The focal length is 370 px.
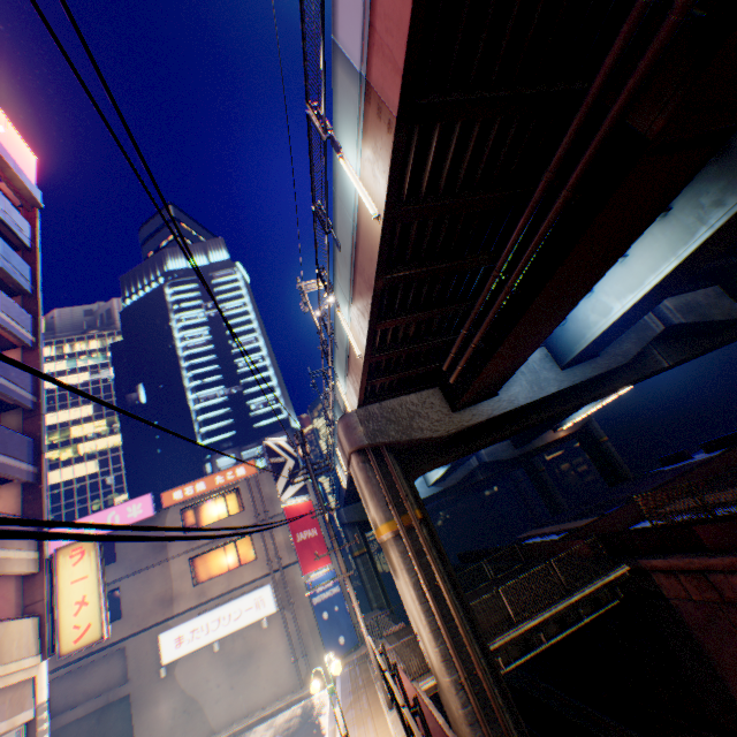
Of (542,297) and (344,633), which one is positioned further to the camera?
(344,633)

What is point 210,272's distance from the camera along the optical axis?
223 feet

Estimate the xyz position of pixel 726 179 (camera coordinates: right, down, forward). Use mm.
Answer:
(8672, -4594, 8938)

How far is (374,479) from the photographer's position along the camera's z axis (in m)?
13.6

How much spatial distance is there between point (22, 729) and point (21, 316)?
48.8ft

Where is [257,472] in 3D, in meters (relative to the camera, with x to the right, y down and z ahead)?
(-7.37, 6.92, 24.45)

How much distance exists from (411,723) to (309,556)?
20.1 meters

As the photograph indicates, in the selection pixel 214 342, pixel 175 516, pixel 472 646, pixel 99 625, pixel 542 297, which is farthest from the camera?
pixel 214 342

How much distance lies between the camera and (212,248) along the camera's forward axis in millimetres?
70812

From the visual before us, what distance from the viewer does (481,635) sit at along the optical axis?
12.4 metres

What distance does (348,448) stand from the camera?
14.2 meters

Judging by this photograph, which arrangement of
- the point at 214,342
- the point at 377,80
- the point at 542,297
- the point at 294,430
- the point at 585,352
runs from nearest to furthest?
the point at 377,80 → the point at 542,297 → the point at 585,352 → the point at 294,430 → the point at 214,342

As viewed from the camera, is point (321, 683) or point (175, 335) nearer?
point (321, 683)

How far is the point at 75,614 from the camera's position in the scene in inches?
477

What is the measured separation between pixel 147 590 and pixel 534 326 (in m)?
24.6

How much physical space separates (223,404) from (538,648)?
50502 mm

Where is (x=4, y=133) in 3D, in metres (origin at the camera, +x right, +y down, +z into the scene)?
(-19.58, -12.65, 19.80)

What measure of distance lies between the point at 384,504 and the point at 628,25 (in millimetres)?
12923

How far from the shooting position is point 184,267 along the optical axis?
68.0 metres

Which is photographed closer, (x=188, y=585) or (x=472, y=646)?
(x=472, y=646)

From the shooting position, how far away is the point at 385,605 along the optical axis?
34.0 m

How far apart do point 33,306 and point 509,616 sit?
24.9 m

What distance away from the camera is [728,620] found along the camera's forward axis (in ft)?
39.0
